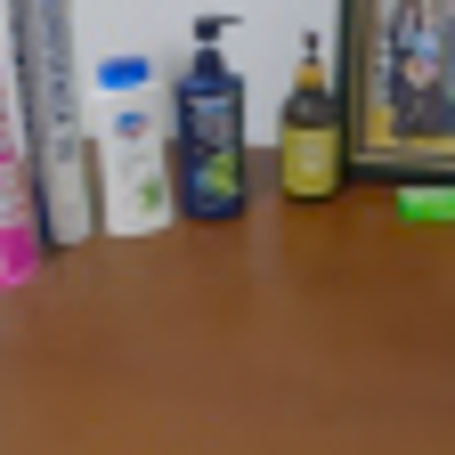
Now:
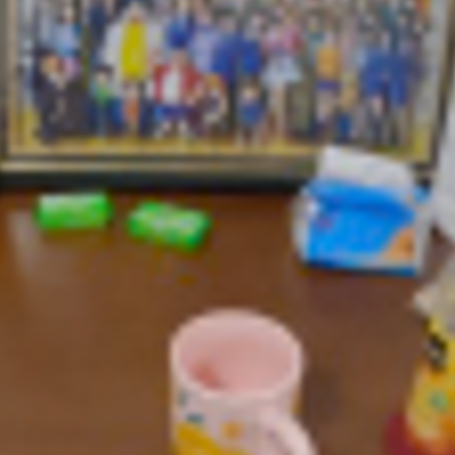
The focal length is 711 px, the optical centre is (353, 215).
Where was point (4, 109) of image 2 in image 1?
[361, 105]
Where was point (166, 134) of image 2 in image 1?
out of view
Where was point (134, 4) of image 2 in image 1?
out of view
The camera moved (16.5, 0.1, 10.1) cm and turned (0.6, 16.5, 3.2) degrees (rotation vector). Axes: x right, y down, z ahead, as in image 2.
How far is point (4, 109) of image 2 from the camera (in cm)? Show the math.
In image 1: (361, 105)
Lens distortion: too large to triangulate
Depth by eye ≈ 78.3 cm
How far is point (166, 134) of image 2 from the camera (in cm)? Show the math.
In image 1: out of view, so can't triangulate
Depth by eye ≈ 85.0 cm
